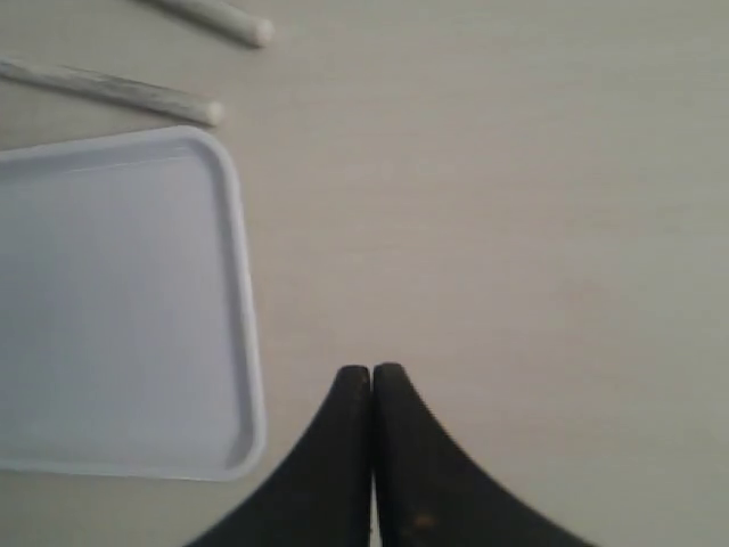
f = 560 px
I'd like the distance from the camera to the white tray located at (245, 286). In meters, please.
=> about 0.307 m
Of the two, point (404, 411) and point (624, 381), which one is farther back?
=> point (624, 381)
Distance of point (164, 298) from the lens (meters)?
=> about 0.322 m
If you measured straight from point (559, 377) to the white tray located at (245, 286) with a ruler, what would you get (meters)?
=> about 0.168 m
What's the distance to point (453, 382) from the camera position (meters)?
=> about 0.284 m
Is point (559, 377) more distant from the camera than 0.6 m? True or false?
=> false
